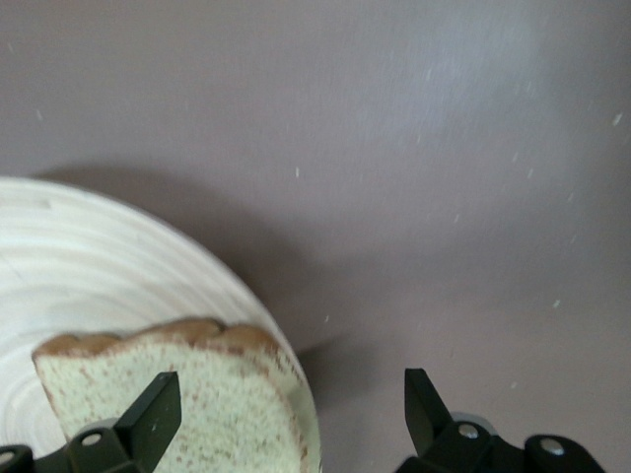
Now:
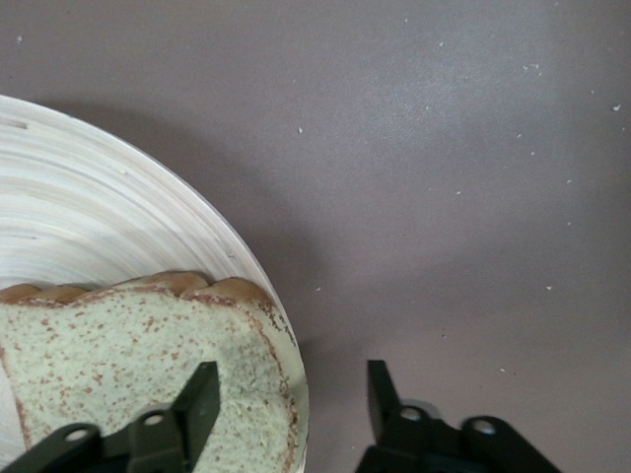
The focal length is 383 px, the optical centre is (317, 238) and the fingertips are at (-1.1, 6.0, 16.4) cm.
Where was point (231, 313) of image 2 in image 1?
[240, 361]
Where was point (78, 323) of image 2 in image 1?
[110, 371]
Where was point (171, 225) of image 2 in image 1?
[182, 279]
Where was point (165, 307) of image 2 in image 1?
[182, 356]
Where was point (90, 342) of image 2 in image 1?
[122, 386]
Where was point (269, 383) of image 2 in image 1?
[279, 421]
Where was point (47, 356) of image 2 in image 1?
[87, 399]
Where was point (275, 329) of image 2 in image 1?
[281, 372]
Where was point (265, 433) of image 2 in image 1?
[280, 464]
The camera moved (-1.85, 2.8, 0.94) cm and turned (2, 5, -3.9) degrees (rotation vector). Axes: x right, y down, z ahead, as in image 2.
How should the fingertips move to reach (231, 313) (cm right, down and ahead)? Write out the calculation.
Match in image 1: (240, 361)
Lens distortion: small
Without the rotation = (240, 361) rotated by (-2, -5, 3.9) degrees = (194, 372)
Parallax in y = 372 − 313 = 59 px
Pixels from centre = 372 − 238 = 134 px
Depth = (focal length × move down − pixels from centre × move ahead) / parallax = (383 × 2.8 − 134 × 0.94) / 59 = (1072.4 − 125.96) / 59 = 946.44 / 59 = 16.0 cm
Right of the camera = (x − centre x) × depth / focal length = (231 − 317) × 16.0 / 383 = -3.6 cm
Down from the camera = (y − centre y) × depth / focal length = (313 − 238) × 16.0 / 383 = 3.1 cm
From the fingertips = (right, down, depth) − fingertips = (-3.6, 3.1, 16.0) − (-1.1, 6.0, 16.4) = (-2.5, -2.9, -0.4) cm
Between the fingers? no
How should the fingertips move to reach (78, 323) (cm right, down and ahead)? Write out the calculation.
Match in image 1: (110, 371)
Lens distortion: small
Without the rotation = (110, 371) rotated by (-2, -5, 3.9) degrees = (52, 377)
Parallax in y = 377 − 323 = 54 px
Pixels from centre = 377 − 238 = 139 px
Depth = (focal length × move down − pixels from centre × move ahead) / parallax = (383 × 2.8 − 139 × 0.94) / 54 = (1072.4 − 130.66) / 54 = 941.74 / 54 = 17.4 cm
Right of the camera = (x − centre x) × depth / focal length = (78 − 317) × 17.4 / 383 = -10.9 cm
Down from the camera = (y − centre y) × depth / focal length = (323 − 238) × 17.4 / 383 = 3.9 cm
From the fingertips = (right, down, depth) − fingertips = (-10.9, 3.9, 17.4) − (-1.1, 6.0, 16.4) = (-9.8, -2.1, 1.0) cm
Between the fingers? no
